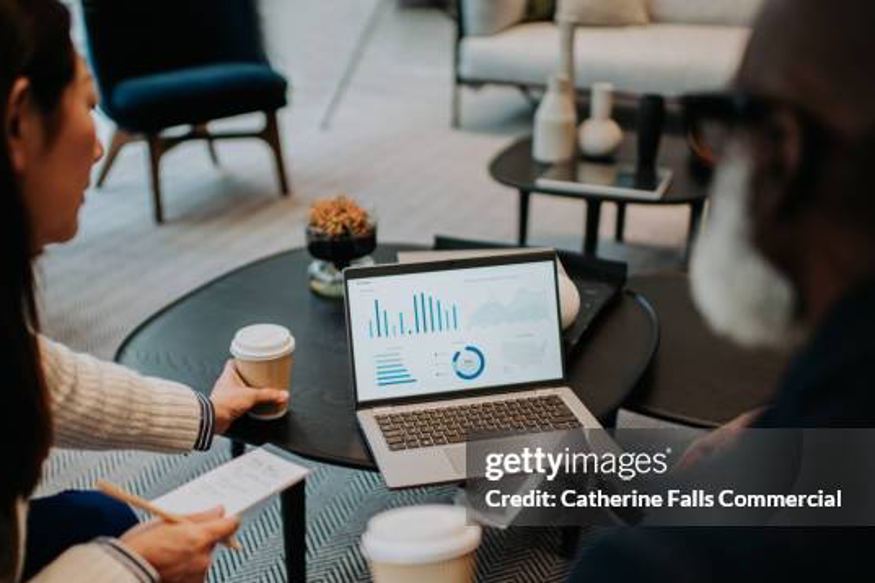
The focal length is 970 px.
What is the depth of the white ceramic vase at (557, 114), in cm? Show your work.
Opposite edges: (557, 74), (553, 164)
Physical size ≈ 25.7 cm
Size in pixels = √((557 - 553)² + (164 - 74)²) = 90 px
Depth = focal length × physical size / size in pixels = 970 × 25.7 / 90 = 277.0 cm
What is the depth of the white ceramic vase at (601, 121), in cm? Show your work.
Opposite edges: (600, 82), (600, 158)
Physical size ≈ 21.8 cm
Size in pixels = 158 - 82 = 76 px
Depth = focal length × physical size / size in pixels = 970 × 21.8 / 76 = 278.2 cm
